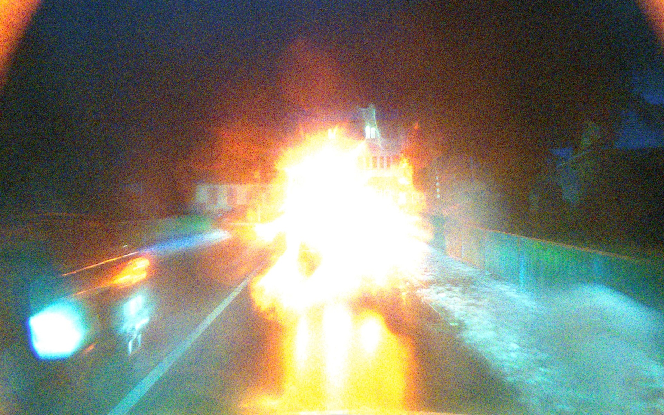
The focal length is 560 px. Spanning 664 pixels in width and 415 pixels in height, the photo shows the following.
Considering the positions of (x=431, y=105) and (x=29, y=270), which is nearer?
(x=29, y=270)

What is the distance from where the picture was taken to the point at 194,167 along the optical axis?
7833 centimetres

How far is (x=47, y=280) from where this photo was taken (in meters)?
3.88

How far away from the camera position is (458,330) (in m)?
7.02

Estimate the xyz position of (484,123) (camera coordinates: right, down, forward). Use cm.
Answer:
(724, -376, 2750)

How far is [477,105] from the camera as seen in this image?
70.6ft

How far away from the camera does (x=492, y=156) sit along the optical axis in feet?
71.0

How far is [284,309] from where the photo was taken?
27.0 feet

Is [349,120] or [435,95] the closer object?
[435,95]

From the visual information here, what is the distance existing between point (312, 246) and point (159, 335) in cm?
472

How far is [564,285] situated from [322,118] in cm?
5561

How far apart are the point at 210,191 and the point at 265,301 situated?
55.7 meters

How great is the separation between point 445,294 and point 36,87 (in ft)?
85.4

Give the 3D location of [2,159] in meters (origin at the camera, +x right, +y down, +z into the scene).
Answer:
(-9.43, -1.20, 15.75)

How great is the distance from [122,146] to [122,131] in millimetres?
940

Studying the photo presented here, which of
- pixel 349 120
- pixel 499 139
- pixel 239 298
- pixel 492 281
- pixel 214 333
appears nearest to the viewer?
pixel 214 333

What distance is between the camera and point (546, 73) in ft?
64.4

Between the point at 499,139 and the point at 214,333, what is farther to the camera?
the point at 499,139

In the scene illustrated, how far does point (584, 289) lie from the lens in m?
7.18

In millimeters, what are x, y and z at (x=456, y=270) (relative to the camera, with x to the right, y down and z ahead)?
(2635, 1396, 12391)

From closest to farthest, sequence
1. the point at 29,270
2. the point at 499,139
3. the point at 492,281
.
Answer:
the point at 29,270, the point at 492,281, the point at 499,139

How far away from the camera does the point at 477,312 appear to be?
25.7ft

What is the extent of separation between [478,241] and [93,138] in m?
27.2
